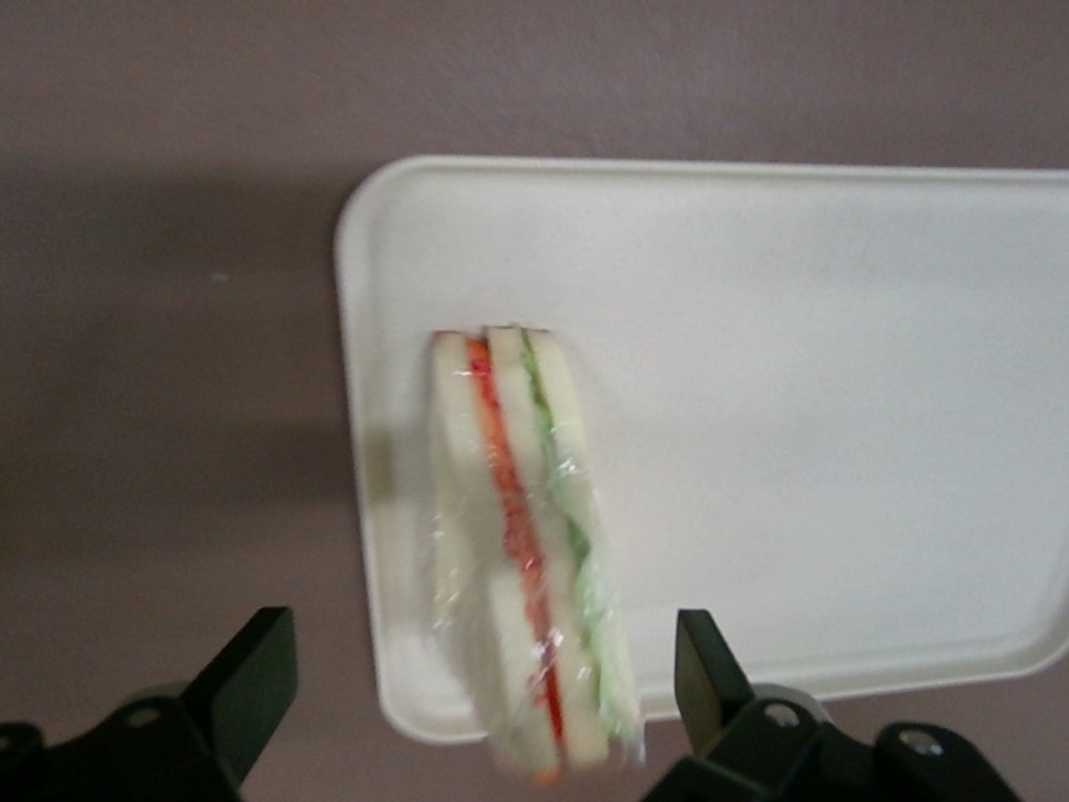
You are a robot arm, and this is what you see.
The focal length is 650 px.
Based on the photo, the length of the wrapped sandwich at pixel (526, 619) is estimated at 15 cm.
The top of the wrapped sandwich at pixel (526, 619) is 11 cm above the table.
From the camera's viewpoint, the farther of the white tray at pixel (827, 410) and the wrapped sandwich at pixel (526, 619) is the white tray.
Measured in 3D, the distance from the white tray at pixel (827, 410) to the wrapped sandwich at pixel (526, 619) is 17 cm.
